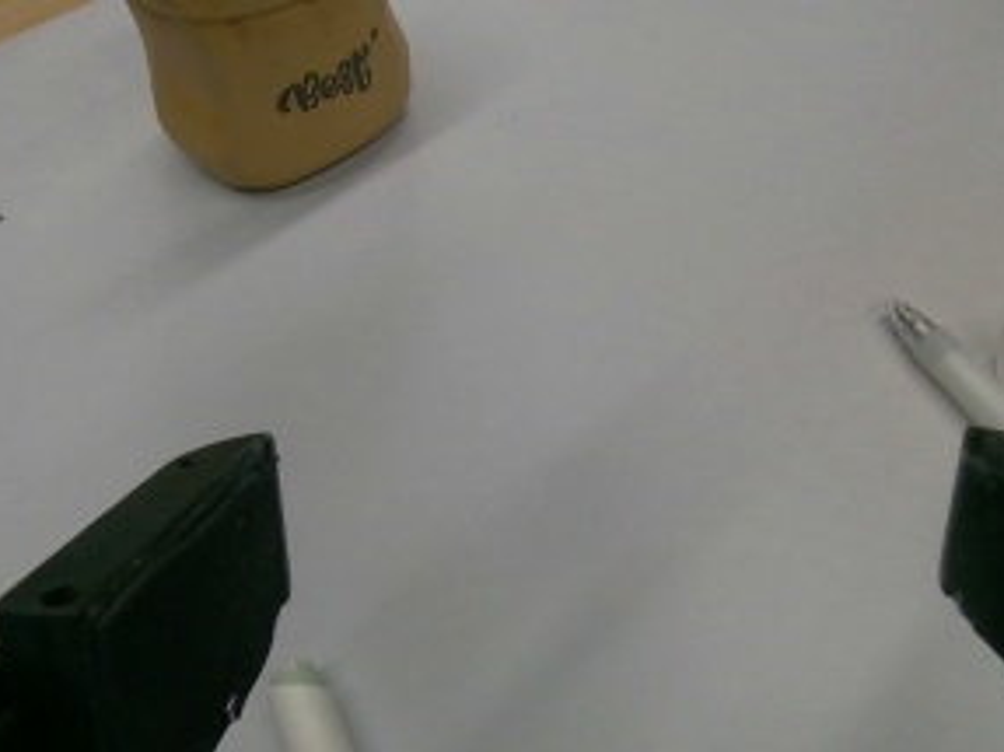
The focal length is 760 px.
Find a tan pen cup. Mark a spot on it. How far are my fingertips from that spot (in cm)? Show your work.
Where the fingertips would meet: at (600, 470), depth ~ 11.4 cm
Tan pen cup: at (281, 75), depth ~ 22.3 cm
Forward = object depth - fingertip depth = 22.3 - 11.4 = 10.9 cm
Right of the fingertips ~ -8.5 cm
Down from the fingertips ~ -10.9 cm
Total distance = sqrt(forward**2 + right**2 + down**2) = sqrt(10.9**2 + (-8.5)**2 + (-10.9)**2) = 17.6 cm
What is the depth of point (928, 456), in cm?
20.4
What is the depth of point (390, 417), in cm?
21.0
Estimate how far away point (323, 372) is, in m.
0.218
